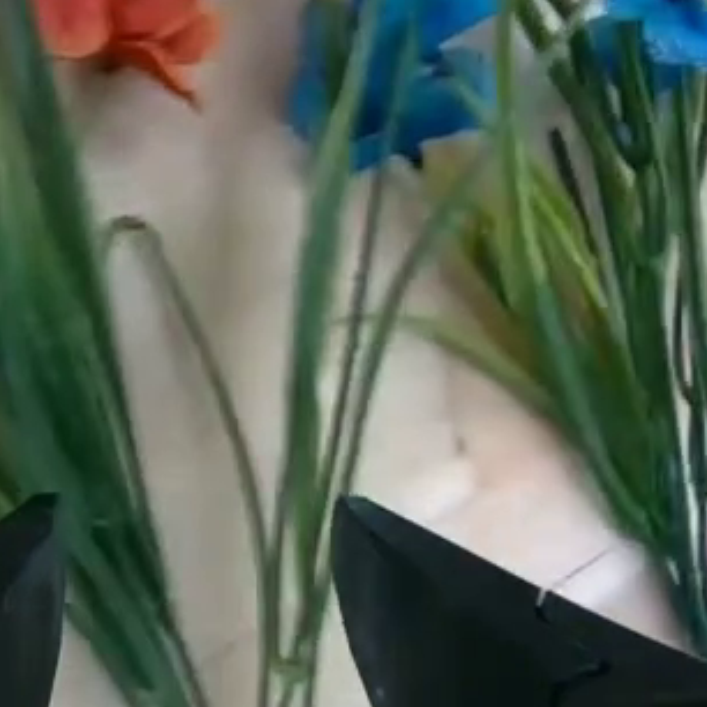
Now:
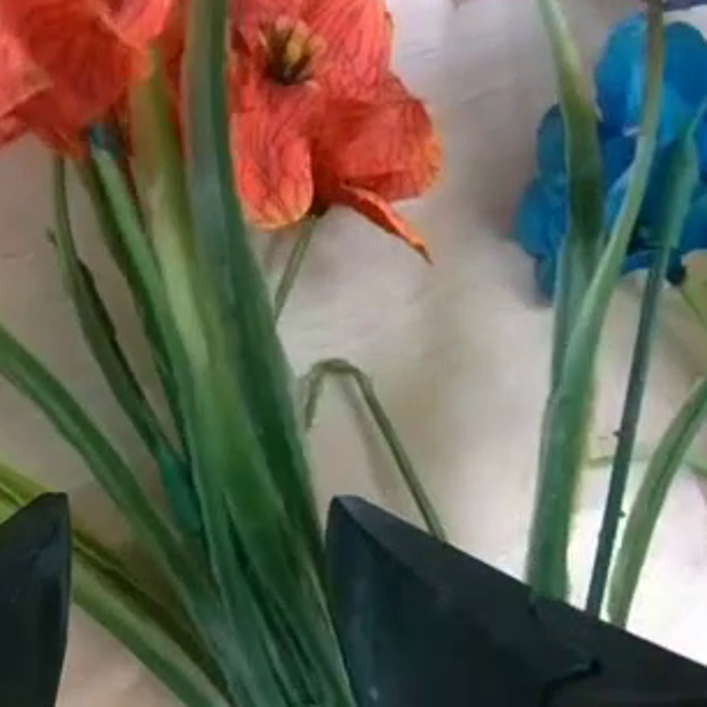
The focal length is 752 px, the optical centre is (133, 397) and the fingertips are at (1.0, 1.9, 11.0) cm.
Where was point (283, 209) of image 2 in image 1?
[75, 39]
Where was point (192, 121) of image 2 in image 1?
out of view
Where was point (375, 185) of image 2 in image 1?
[160, 44]
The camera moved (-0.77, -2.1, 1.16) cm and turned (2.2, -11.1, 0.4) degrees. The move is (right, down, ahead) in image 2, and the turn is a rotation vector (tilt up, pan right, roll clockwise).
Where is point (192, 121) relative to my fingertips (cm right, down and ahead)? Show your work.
In image 1: out of view, so can't triangulate
Estimated depth: about 10.1 cm
Right of the camera = (x - centre x) * depth / focal length = (192 - 133) * 10.1 / 752 = 0.8 cm
Down from the camera = (y - centre y) * depth / focal length = (121 - 397) * 10.1 / 752 = -3.7 cm
Offset = (right, down, depth) - fingertips = (0.8, -3.7, 10.1) - (1.0, 1.9, 11.0) = (-0.2, -5.6, -0.9) cm
Would the fingertips close on that exact spot? no
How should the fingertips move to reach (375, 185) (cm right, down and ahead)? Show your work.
In image 1: (160, 44)
Lens distortion: small
Corrected for the turn = (160, 44) rotated by (-2.2, 11.1, -0.4) degrees = (305, 70)
Shift in y = 70 - 185 = -115 px
Pixels from centre = 70 - 397 = -327 px
Depth = (focal length * move down - pixels from centre * move ahead) / shift = (752 * (-2.1) - (-327) * 1.16) / (-115) = (-1579.2 - (-379.32)) / (-115) = -1199.88 / (-115) = 10.4 cm
Right of the camera = (x - centre x) * depth / focal length = (375 - 133) * 10.4 / 752 = 3.3 cm
Down from the camera = (y - centre y) * depth / focal length = (185 - 397) * 10.4 / 752 = -2.9 cm
Offset = (right, down, depth) - fingertips = (3.3, -2.9, 10.4) - (1.0, 1.9, 11.0) = (2.3, -4.8, -0.6) cm
Would the fingertips close on that exact spot? no
